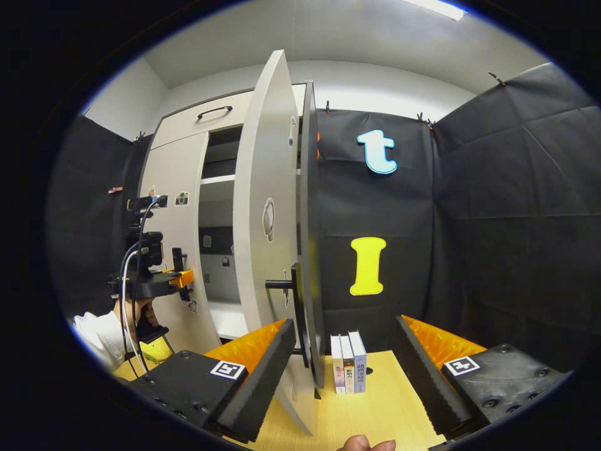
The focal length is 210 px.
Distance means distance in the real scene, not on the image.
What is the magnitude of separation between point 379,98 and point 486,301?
128.4 centimetres

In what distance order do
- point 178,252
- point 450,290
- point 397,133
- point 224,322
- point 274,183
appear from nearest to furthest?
point 274,183, point 178,252, point 224,322, point 450,290, point 397,133

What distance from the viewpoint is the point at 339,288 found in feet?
2.76

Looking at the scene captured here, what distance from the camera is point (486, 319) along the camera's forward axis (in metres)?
0.41

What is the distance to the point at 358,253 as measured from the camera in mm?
837

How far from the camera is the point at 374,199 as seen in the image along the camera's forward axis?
0.84 metres

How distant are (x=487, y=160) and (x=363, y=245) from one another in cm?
67.0

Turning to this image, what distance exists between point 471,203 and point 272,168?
0.77m

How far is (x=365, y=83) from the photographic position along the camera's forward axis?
911mm

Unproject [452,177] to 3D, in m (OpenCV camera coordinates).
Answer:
(0.659, -0.254, 0.673)

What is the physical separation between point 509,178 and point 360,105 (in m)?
0.87

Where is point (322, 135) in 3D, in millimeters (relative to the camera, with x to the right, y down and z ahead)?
(87, -488, 867)

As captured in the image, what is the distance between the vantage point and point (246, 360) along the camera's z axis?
8.3 centimetres

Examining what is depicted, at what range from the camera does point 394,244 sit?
0.82m

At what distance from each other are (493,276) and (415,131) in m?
0.90

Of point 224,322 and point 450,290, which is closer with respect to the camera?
point 224,322

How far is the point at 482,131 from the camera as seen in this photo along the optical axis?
44.8cm

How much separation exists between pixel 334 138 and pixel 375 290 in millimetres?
837

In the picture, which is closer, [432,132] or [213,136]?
[213,136]

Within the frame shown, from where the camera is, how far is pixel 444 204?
74.1cm

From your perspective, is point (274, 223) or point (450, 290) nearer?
point (274, 223)

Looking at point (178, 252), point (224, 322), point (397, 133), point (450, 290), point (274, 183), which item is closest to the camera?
point (274, 183)

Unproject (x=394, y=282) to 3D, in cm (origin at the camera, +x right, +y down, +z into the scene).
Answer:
(42.9, 30.3, 82.0)
